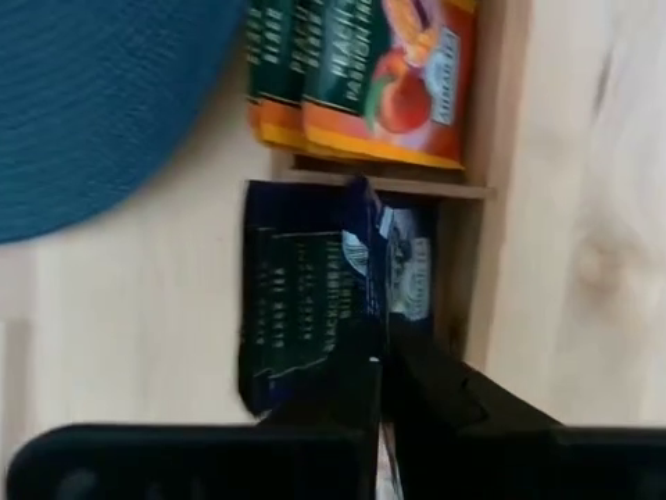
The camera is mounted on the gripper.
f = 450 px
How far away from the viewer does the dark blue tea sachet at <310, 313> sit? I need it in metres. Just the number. 0.133
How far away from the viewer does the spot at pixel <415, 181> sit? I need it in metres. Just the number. 0.149
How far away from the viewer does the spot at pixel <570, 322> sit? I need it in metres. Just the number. 0.203
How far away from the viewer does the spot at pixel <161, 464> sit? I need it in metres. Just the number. 0.036
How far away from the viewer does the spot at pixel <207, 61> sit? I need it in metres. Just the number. 0.182
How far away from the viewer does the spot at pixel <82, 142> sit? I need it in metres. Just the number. 0.186
